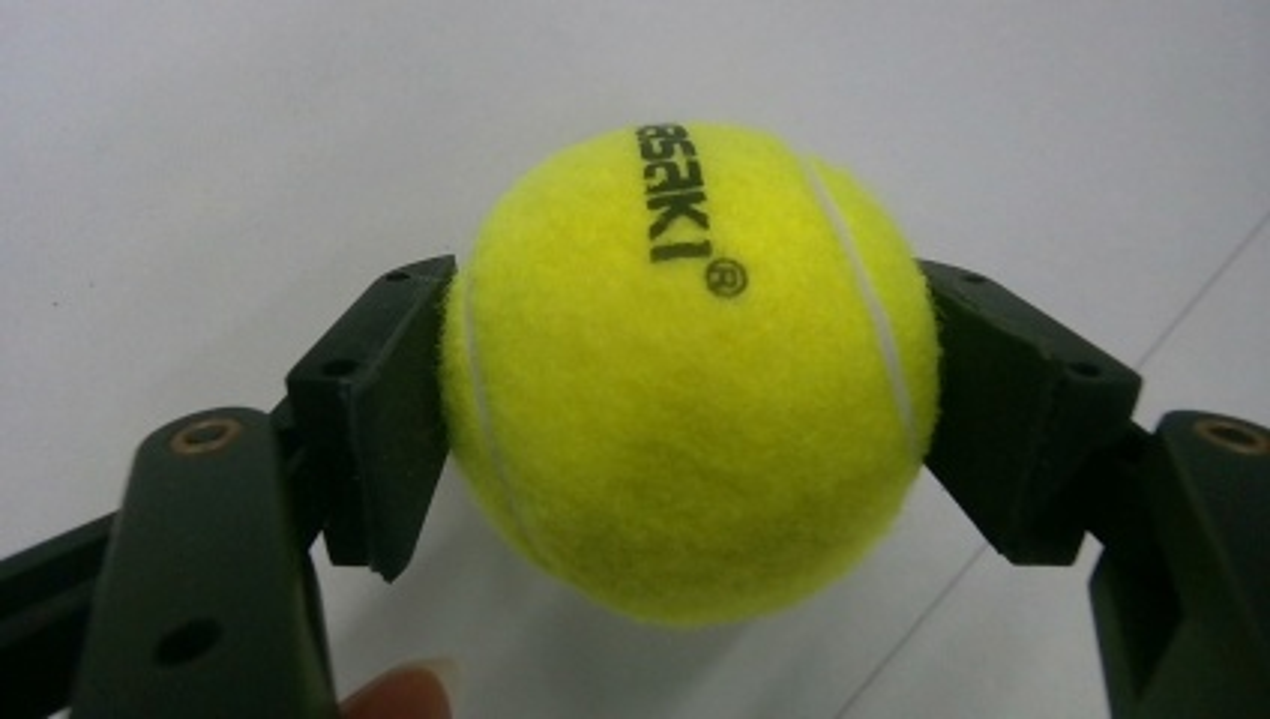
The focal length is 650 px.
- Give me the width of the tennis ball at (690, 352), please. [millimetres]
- About 63 mm
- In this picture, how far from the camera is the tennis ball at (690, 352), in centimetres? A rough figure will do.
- About 7 cm
